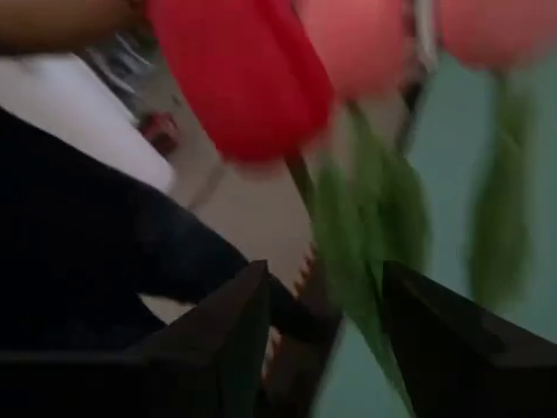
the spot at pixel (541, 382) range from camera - 5 cm
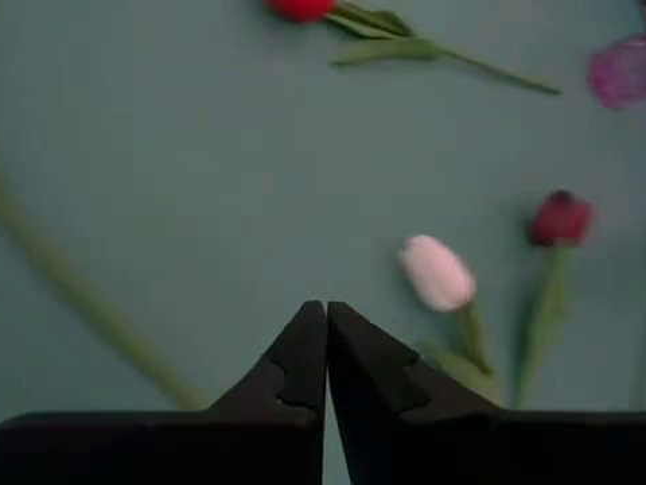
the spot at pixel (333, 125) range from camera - 26 cm
